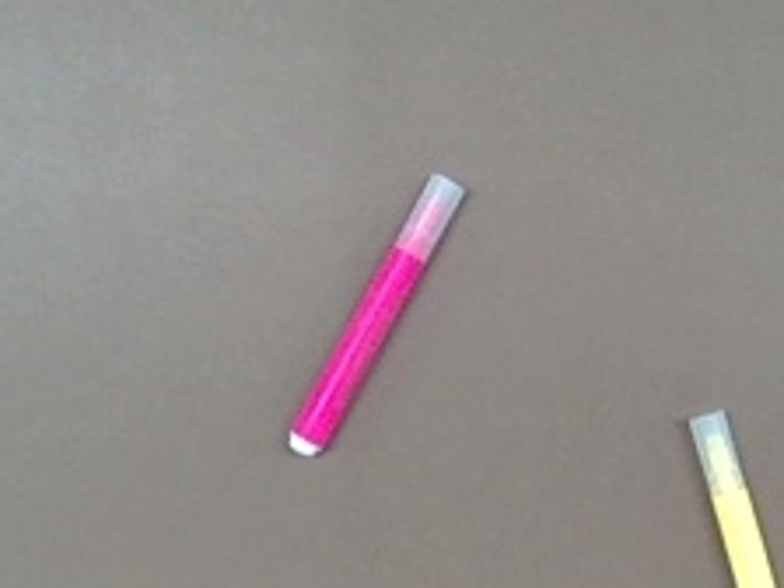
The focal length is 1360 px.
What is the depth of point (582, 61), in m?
0.574
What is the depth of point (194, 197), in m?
0.588
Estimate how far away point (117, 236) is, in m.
0.592
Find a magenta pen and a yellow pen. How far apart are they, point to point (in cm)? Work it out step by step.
Magenta pen: pixel (397, 278), depth ~ 57.9 cm
Yellow pen: pixel (715, 446), depth ~ 57.9 cm
Gap in the image plane ~ 15.4 cm
Depth gap = 57.9 - 57.9 = 0.0 cm
Total distance = sqrt(gap in the image plane**2 + depth gap**2) = sqrt(15.4**2 + 0.0**2) = 15.4 cm
